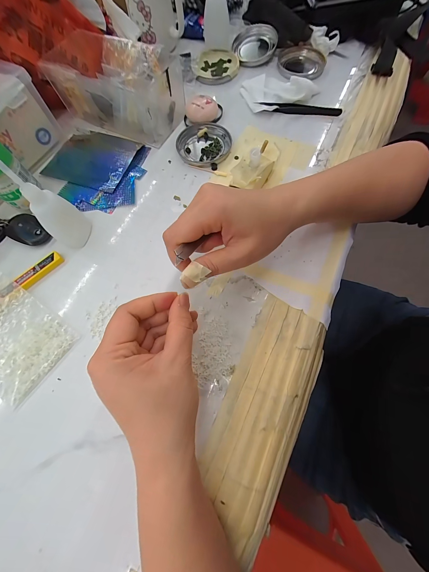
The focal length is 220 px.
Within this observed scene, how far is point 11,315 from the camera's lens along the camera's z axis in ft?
0.789

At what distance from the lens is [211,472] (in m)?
0.193

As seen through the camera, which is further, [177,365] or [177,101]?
[177,101]

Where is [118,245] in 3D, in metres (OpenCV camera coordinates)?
(-0.121, -0.052, 0.279)

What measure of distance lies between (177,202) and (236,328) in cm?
18.3

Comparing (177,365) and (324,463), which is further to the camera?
(324,463)

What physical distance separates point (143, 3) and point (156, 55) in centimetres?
15.1

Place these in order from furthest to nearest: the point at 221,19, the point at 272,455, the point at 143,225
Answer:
the point at 221,19 → the point at 143,225 → the point at 272,455

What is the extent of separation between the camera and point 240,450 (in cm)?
19.5

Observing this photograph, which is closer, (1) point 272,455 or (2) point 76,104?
(1) point 272,455

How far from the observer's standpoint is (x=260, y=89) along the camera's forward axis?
0.351m

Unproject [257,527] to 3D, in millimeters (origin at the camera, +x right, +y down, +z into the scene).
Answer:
(36, 203, 186)

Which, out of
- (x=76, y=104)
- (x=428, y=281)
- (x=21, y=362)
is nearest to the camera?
(x=21, y=362)

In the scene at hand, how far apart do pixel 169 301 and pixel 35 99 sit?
13.59 inches

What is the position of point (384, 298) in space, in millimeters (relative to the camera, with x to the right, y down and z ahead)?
(324, 24, 422)

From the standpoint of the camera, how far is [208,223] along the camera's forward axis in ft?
0.553

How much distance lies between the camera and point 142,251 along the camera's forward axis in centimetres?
27.5

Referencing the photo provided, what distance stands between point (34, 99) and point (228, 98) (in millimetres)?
276

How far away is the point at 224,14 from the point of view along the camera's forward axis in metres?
0.371

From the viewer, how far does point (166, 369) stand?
15.3cm

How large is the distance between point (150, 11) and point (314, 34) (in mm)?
277

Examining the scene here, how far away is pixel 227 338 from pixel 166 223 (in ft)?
0.536

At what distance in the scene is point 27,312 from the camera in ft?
0.800
